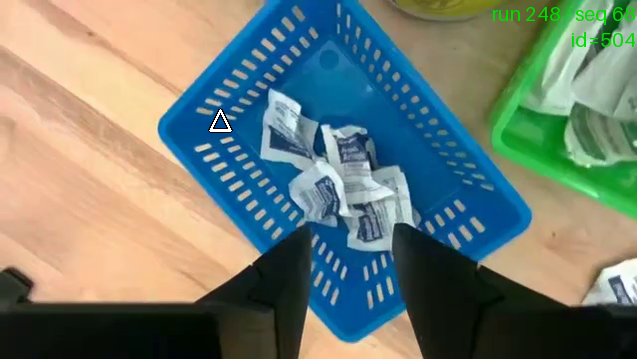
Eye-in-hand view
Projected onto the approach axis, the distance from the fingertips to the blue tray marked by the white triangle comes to 9.2 centimeters.
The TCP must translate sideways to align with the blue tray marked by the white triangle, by 6.8 centimeters left.
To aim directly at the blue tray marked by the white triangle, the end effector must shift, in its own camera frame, up.
